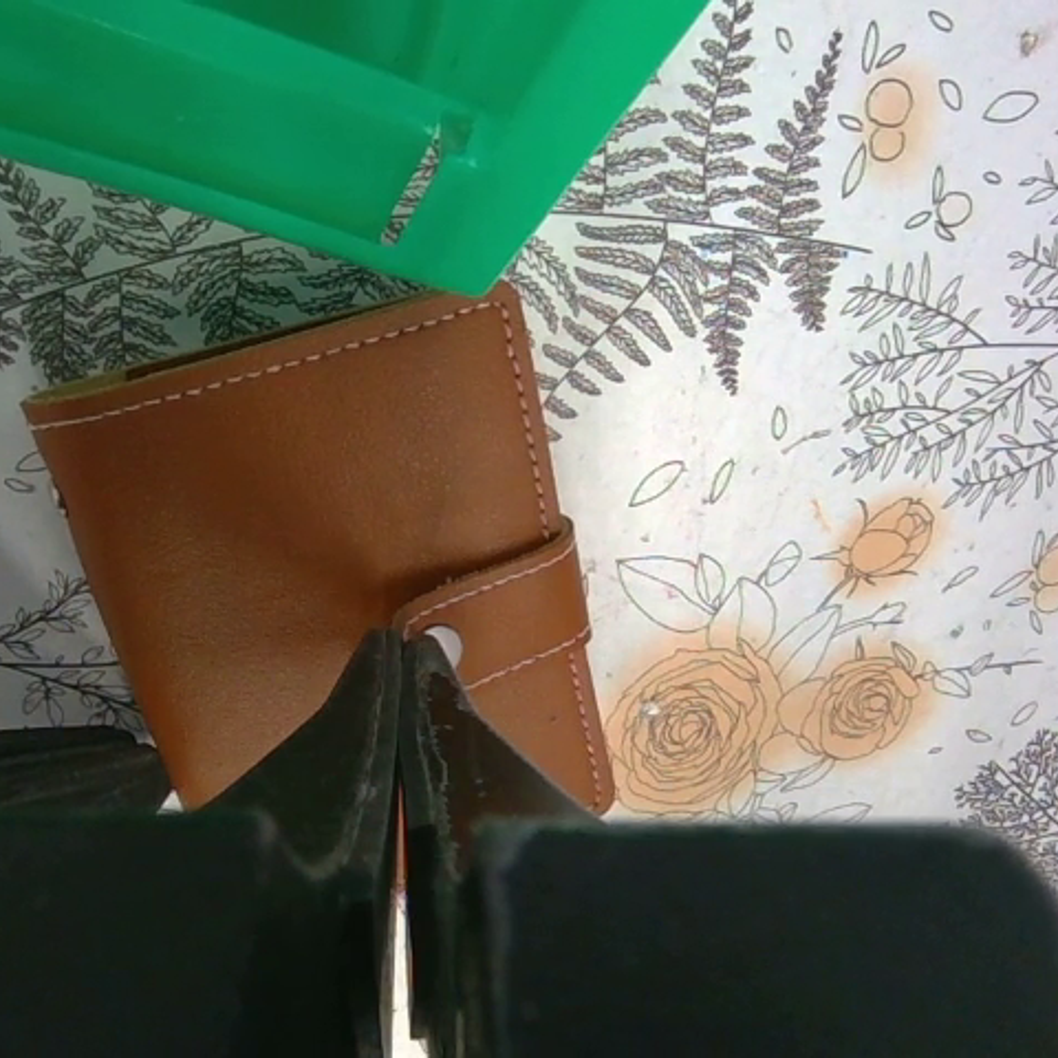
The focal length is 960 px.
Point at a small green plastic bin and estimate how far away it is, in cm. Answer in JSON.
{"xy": [258, 111], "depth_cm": 10.7}
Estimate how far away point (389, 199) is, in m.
0.12
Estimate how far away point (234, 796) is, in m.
0.08
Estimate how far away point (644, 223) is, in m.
0.16
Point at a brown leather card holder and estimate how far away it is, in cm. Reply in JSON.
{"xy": [305, 479], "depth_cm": 14.6}
